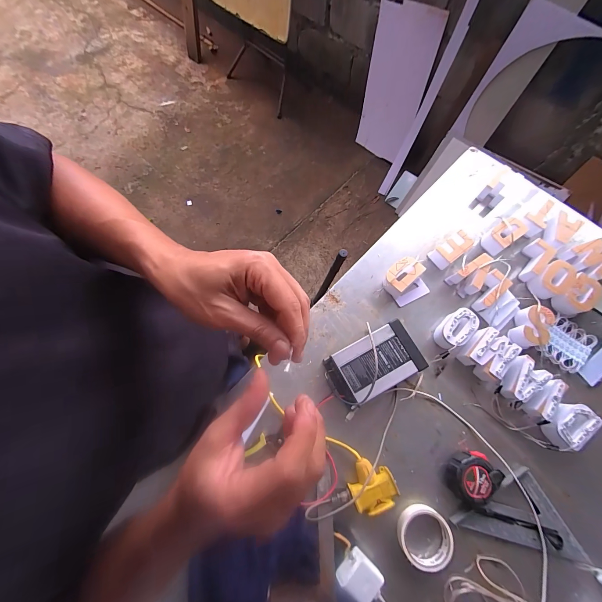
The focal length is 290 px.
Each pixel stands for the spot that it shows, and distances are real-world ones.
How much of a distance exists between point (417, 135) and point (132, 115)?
1791 millimetres

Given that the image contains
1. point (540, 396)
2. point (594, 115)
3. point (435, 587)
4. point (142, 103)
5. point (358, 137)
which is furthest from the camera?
point (142, 103)

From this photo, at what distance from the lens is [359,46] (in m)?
1.553

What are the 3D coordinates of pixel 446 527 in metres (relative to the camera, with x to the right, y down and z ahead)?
(0.264, 0.412, 0.519)

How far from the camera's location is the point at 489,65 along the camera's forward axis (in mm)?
1195

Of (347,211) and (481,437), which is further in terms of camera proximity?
(347,211)

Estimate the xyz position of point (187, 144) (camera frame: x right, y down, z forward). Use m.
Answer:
(-0.703, -0.972, 1.767)

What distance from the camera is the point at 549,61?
3.471 feet

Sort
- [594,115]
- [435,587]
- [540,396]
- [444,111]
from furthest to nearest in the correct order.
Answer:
1. [444,111]
2. [594,115]
3. [540,396]
4. [435,587]

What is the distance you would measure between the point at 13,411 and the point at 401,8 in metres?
1.897

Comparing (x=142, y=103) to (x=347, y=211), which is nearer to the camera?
(x=347, y=211)

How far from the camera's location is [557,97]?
112.9cm

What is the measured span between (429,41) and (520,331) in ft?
4.647

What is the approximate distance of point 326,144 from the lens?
5.684 feet

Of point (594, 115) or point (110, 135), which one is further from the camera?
point (110, 135)

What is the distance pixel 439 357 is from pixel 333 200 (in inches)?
49.79

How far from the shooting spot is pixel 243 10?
1.549 metres

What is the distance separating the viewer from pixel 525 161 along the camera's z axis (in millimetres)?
1362

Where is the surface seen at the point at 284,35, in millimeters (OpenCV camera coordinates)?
(-84, -1315, 1413)

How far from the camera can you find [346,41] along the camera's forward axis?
1.574 metres

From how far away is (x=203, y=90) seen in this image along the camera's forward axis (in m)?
1.953

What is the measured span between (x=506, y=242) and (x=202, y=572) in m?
0.900

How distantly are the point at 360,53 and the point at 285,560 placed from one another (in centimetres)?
215.2
